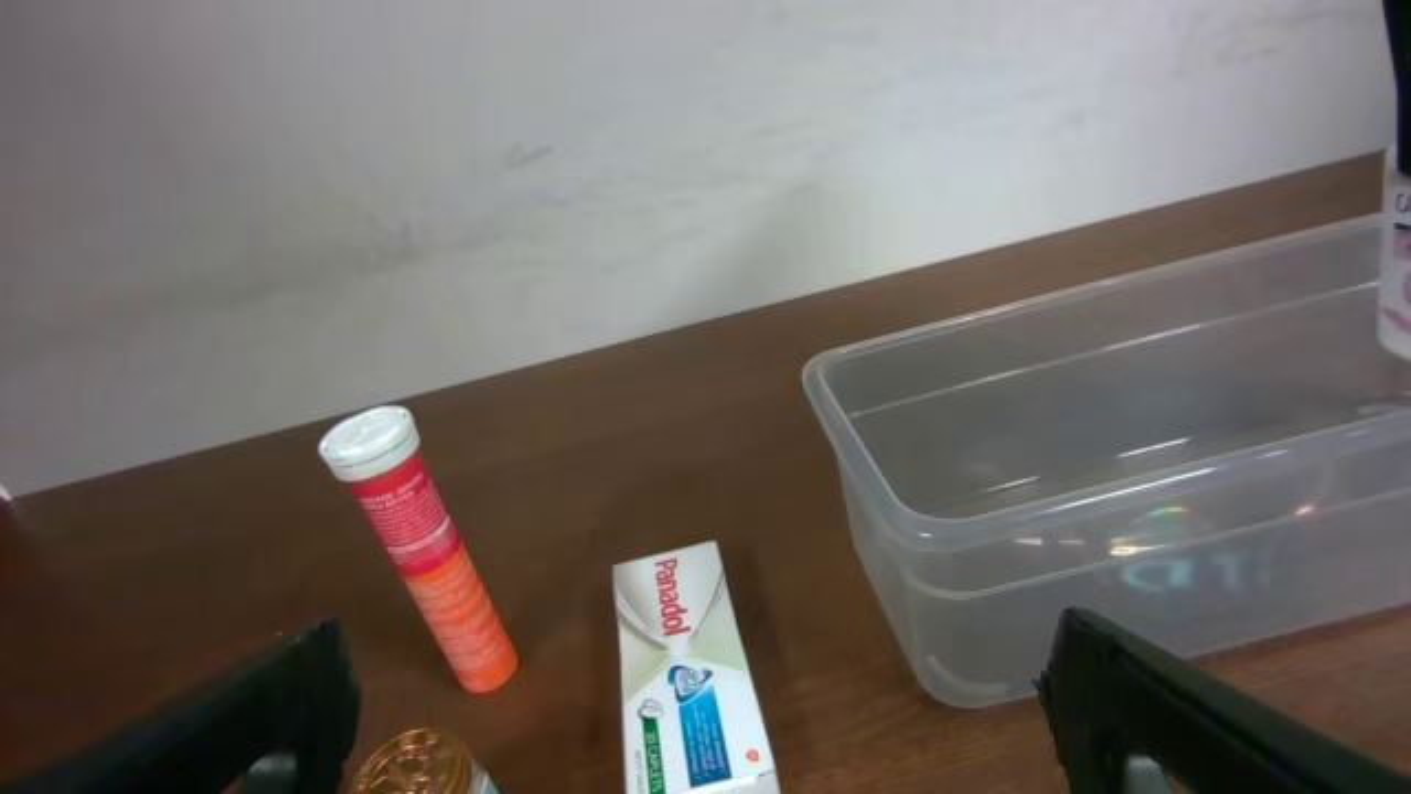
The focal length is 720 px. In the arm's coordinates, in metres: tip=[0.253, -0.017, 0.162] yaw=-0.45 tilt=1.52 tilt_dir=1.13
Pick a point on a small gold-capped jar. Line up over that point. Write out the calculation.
Small gold-capped jar: pixel (419, 764)
Spot straight below the gripper: below the image
Offset right in the image ≈ -0.119 m
Offset up in the image ≈ 0.078 m
Image right, in the arm's axes = (cos(yaw), sin(yaw)) = (cos(-0.45), sin(-0.45)) = (0.900, -0.435)
Image up, in the arm's axes = (-sin(yaw), cos(yaw)) = (0.435, 0.900)
Move = offset right × image right + offset up × image up = -0.119 × (0.900, -0.435) + 0.078 × (0.435, 0.900) = (-0.073, 0.122) m
Target = tip + move = (0.253, -0.017) + (-0.073, 0.122) = (0.180, 0.105) m
Length of the move = √((-0.073)² + 0.122²) = 0.142 m
Already lined up (within 0.02 m)? 0.142 ≥ 0.02, so no
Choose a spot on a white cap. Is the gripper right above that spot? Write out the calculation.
White cap: pixel (369, 442)
Spot straight below the gripper: below the image
Offset right in the image ≈ -0.129 m
Offset up in the image ≈ 0.148 m
Image right, in the arm's axes = (cos(yaw), sin(yaw)) = (cos(-0.45), sin(-0.45)) = (0.900, -0.435)
Image up, in the arm's axes = (-sin(yaw), cos(yaw)) = (0.435, 0.900)
Move = offset right × image right + offset up × image up = -0.129 × (0.900, -0.435) + 0.148 × (0.435, 0.900) = (-0.052, 0.189) m
Target = tip + move = (0.253, -0.017) + (-0.052, 0.189) = (0.201, 0.172) m
Length of the move = √((-0.052)² + 0.189²) = 0.196 m
Lined up (within 0.02 m)? 0.196 ≥ 0.02, so no
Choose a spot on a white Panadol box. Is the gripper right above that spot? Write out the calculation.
White Panadol box: pixel (693, 726)
Spot straight below the gripper: below the image
Offset right in the image ≈ -0.034 m
Offset up in the image ≈ 0.099 m
Image right, in the arm's axes = (cos(yaw), sin(yaw)) = (cos(-0.45), sin(-0.45)) = (0.900, -0.435)
Image up, in the arm's axes = (-sin(yaw), cos(yaw)) = (0.435, 0.900)
Move = offset right × image right + offset up × image up = -0.034 × (0.900, -0.435) + 0.099 × (0.435, 0.900) = (0.012, 0.104) m
Target = tip + move = (0.253, -0.017) + (0.012, 0.104) = (0.265, 0.087) m
Length of the move = √(0.012² + 0.104²) = 0.105 m
Lined up (within 0.02 m)? 0.105 ≥ 0.02, so no
